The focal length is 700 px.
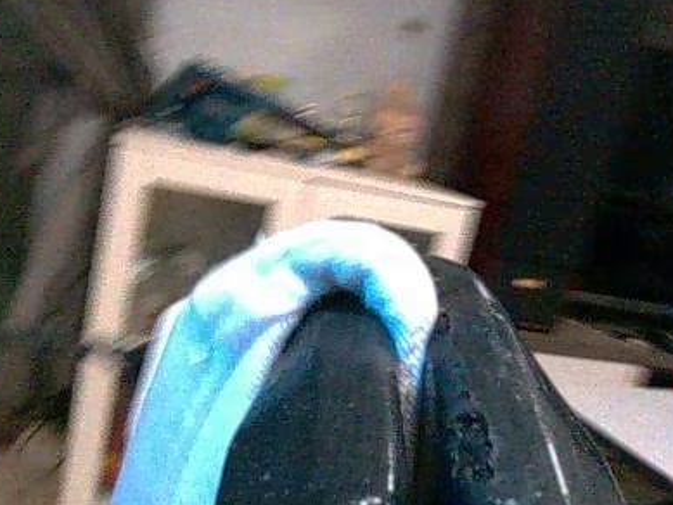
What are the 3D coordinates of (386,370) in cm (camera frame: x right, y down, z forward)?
(0.5, 1.1, 6.7)

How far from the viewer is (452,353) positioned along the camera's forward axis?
7.0 cm

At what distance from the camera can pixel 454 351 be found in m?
0.070

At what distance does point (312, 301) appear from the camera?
3.05 inches

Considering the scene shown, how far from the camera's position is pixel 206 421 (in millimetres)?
79

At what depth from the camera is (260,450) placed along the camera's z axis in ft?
0.207

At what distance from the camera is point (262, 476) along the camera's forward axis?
6.1 cm

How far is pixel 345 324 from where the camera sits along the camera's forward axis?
0.236ft

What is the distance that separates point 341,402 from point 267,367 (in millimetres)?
15

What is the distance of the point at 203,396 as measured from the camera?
0.267 feet

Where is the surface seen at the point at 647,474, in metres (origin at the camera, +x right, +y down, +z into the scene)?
(0.349, 0.249, 0.795)

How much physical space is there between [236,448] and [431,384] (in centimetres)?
2.0

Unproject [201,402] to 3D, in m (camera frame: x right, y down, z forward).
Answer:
(-0.015, 0.017, 0.081)

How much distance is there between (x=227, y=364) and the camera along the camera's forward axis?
8.3cm
